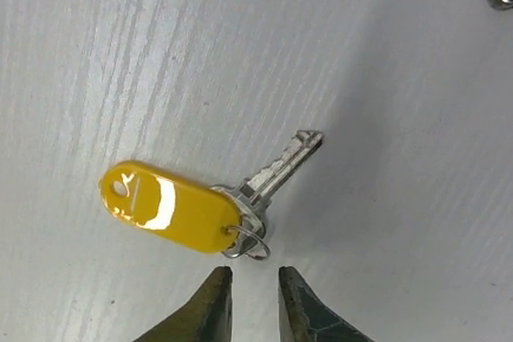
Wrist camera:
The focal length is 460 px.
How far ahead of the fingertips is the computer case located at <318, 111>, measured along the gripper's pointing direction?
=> I can't find the computer case in this picture.
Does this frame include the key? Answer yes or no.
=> yes
